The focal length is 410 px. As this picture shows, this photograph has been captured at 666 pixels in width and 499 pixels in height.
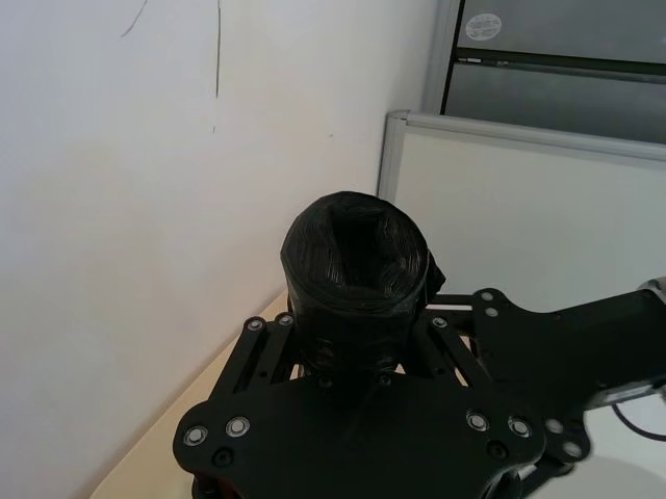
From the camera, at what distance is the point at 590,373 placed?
17.3 centimetres

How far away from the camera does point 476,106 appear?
3.620 ft

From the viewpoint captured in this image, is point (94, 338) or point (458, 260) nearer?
point (94, 338)

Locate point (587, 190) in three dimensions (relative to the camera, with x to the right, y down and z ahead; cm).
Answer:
(40.3, -9.5, 64.1)

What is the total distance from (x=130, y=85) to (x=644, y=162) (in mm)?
690

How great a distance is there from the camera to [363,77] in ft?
1.819

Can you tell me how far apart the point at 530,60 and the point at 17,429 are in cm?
120.0

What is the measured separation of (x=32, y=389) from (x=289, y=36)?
1.043ft

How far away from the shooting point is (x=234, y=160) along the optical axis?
33.1 centimetres

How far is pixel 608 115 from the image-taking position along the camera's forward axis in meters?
1.013

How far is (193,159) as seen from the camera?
285 millimetres

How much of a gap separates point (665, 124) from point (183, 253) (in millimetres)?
1171

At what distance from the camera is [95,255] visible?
0.776ft

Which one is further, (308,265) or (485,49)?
(485,49)

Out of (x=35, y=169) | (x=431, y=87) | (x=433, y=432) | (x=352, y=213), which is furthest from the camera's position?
(x=431, y=87)

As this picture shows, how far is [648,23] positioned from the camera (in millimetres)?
922

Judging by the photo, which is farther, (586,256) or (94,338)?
(586,256)

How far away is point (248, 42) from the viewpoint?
300 mm

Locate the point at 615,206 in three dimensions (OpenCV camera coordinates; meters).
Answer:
(0.444, -0.070, 0.635)

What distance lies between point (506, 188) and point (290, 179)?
0.417 m

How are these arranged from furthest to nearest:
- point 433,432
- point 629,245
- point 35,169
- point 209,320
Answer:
point 629,245 → point 209,320 → point 35,169 → point 433,432

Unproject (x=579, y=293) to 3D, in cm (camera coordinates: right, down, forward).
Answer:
(42.5, 7.3, 69.9)

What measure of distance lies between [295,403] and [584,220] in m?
0.691
